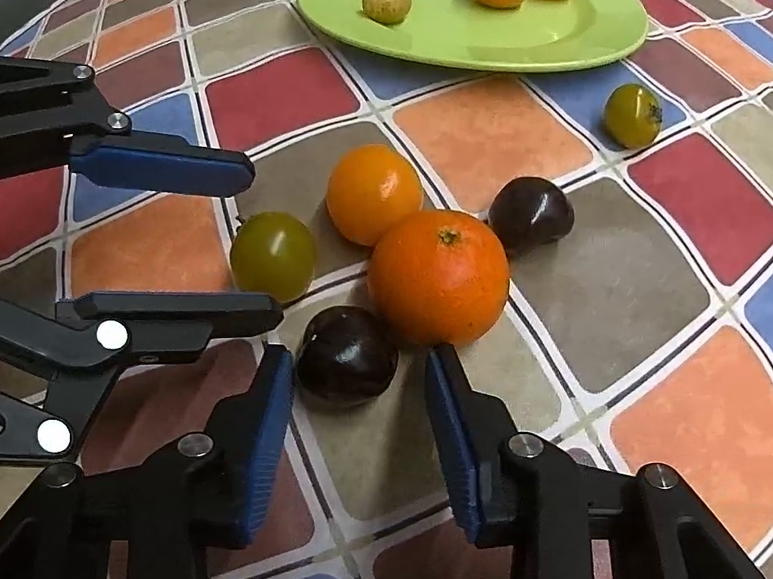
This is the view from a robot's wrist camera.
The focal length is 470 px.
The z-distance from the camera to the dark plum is 11 centimetres.
